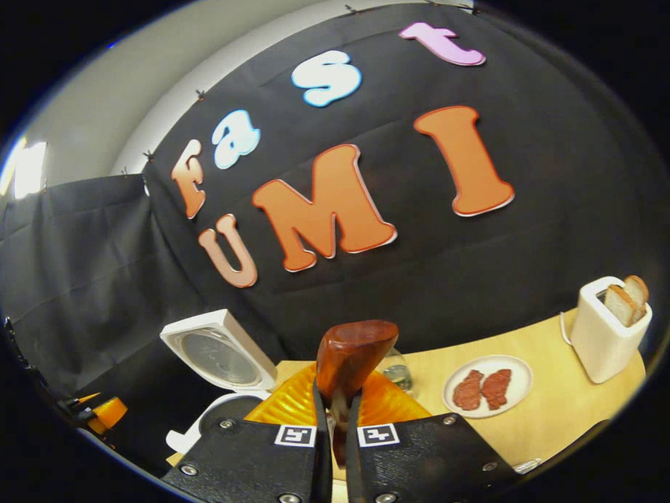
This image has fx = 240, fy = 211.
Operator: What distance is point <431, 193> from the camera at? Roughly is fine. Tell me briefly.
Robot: Estimated at 52 centimeters.
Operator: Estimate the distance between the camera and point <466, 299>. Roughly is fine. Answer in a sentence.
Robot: The depth is 56 centimeters.
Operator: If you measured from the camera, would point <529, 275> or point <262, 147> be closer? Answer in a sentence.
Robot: It looks like point <529, 275> is nearer.
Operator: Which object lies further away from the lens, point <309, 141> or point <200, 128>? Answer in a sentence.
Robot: It would be point <200, 128>.
